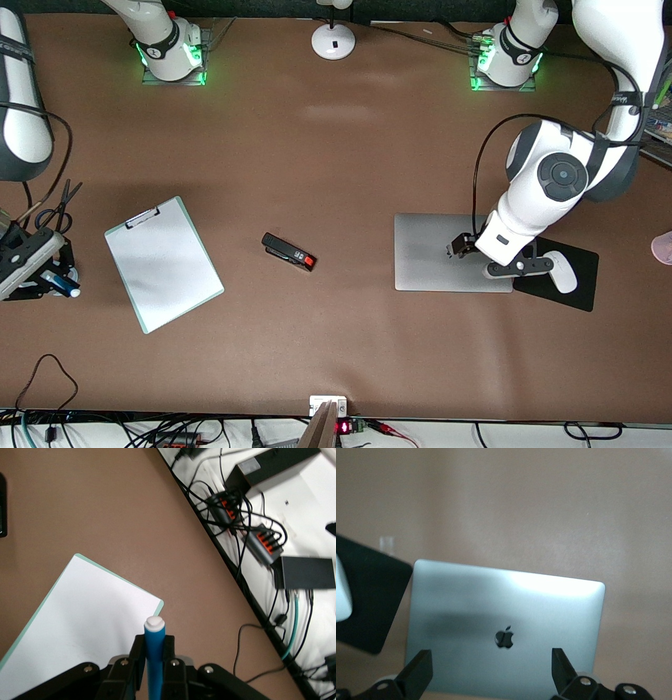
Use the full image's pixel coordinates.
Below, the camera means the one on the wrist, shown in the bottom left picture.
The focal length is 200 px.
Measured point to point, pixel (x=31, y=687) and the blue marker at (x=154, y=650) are 38.0 centimetres apart.
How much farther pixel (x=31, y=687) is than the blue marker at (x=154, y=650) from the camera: 23.7 centimetres.
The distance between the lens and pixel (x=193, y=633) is 45.5 centimetres.
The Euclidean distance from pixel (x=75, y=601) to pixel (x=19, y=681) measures 17.5 centimetres.
